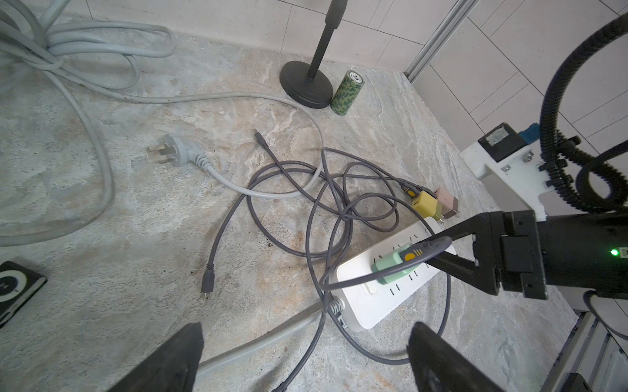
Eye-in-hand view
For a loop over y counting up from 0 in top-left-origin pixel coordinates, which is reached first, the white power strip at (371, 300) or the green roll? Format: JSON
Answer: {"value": "the green roll"}
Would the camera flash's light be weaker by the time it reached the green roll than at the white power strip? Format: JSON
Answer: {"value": "yes"}
